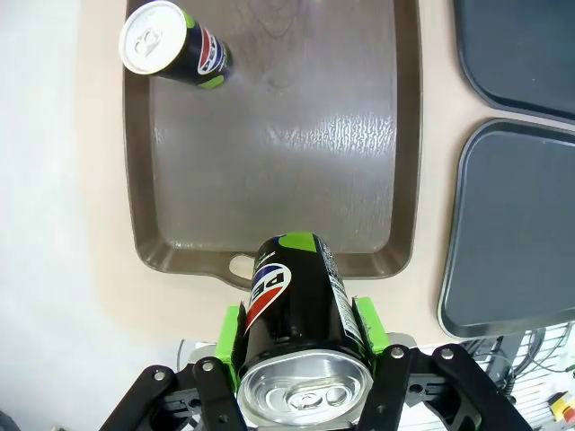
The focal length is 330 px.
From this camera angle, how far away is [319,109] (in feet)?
0.97

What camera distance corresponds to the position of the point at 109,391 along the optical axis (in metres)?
0.67

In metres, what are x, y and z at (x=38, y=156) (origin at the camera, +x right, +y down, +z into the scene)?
(-0.324, -0.082, 0.331)

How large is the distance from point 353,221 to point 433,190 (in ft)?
0.29

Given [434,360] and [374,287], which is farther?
[374,287]

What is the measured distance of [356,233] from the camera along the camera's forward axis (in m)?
0.33

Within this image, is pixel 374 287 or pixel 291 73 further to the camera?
pixel 374 287

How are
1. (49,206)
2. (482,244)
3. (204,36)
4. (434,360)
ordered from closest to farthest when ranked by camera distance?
(434,360)
(204,36)
(482,244)
(49,206)

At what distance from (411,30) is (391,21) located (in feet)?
0.08

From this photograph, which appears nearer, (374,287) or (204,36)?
(204,36)

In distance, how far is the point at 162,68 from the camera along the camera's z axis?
0.603ft

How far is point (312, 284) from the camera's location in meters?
0.14

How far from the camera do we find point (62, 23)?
279mm

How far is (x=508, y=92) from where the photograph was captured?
0.27 meters

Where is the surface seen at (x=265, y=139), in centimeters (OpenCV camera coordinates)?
(-2.1, -7.7, 30.7)

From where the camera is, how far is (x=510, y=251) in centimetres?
32.2

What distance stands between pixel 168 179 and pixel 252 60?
0.15 m

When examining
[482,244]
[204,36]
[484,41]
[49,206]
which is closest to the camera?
[204,36]

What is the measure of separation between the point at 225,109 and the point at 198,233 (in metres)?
0.13

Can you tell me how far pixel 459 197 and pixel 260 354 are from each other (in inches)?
11.35

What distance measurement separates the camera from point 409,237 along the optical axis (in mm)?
304

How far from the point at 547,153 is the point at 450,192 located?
0.14m

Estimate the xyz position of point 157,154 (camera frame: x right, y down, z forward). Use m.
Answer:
(-0.135, -0.068, 0.318)
